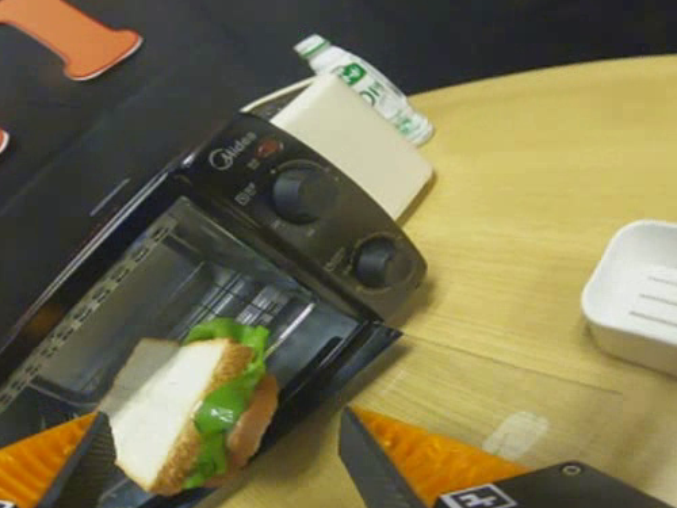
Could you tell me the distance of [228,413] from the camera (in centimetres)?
19.0

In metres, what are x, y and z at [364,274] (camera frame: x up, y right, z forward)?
(-0.014, 0.016, 0.265)

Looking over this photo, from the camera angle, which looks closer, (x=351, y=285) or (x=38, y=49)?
(x=351, y=285)

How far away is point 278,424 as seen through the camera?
0.256 meters

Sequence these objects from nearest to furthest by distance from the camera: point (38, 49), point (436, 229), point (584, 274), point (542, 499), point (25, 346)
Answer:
point (542, 499)
point (25, 346)
point (584, 274)
point (436, 229)
point (38, 49)

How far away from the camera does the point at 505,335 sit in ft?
0.776

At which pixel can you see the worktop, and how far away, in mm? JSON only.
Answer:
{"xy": [562, 156], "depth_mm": 317}

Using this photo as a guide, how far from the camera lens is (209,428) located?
0.185 meters

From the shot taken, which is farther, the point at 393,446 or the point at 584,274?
the point at 584,274

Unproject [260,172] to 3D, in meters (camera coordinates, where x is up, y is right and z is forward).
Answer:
(0.049, -0.039, 0.225)

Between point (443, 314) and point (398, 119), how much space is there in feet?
0.982

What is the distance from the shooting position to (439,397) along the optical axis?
0.231 meters

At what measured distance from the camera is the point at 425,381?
245mm

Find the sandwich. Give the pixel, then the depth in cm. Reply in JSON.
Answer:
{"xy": [198, 411], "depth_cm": 18.8}

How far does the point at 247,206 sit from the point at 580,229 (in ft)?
0.687

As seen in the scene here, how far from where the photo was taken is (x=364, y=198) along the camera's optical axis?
26.4 cm

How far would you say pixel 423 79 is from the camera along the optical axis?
842 millimetres

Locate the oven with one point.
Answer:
(211, 302)

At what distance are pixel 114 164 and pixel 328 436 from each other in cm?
54.6

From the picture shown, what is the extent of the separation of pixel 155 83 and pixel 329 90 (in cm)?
40.6
